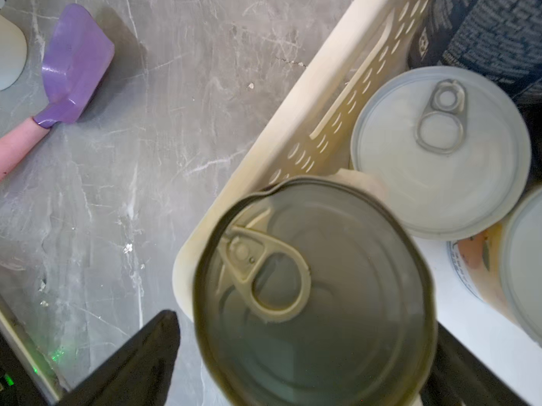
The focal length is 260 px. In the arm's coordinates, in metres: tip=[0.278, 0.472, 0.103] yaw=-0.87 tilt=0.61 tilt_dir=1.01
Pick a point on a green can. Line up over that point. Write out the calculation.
Green can: at (315, 315)
Spot straight below the gripper: (290, 325)
Offset right in the image ≈ 0.011 m
Offset up in the image ≈ 0.010 m
Image right, in the arm's axes = (cos(yaw), sin(yaw)) = (cos(-0.87), sin(-0.87)) = (0.645, -0.764)
Image up, in the arm's axes = (-sin(yaw), cos(yaw)) = (0.764, 0.645)
Move = offset right × image right + offset up × image up = 0.011 × (0.645, -0.764) + 0.010 × (0.764, 0.645) = (0.015, -0.002) m
Goal = tip + move = (0.278, 0.472) + (0.015, -0.002) = (0.293, 0.470) m
Length of the move = √(0.015² + (-0.002)²) = 0.015 m
Lined up to begin with (within 0.02 m)? 0.015 < 0.02, so yes
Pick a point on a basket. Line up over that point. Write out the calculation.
Basket: at (302, 144)
Spot straight below the gripper: (290, 325)
Offset right in the image ≈ 0.000 m
Offset up in the image ≈ 0.071 m
Image right, in the arm's axes = (cos(yaw), sin(yaw)) = (cos(-0.87), sin(-0.87)) = (0.645, -0.764)
Image up, in the arm's axes = (-sin(yaw), cos(yaw)) = (0.764, 0.645)
Move = offset right × image right + offset up × image up = 0.000 × (0.645, -0.764) + 0.071 × (0.764, 0.645) = (0.054, 0.046) m
Goal = tip + move = (0.278, 0.472) + (0.054, 0.046) = (0.332, 0.518) m
Length of the move = √(0.054² + 0.046²) = 0.071 m
Lined up to begin with (within 0.02 m)? 0.071 ≥ 0.02, so no
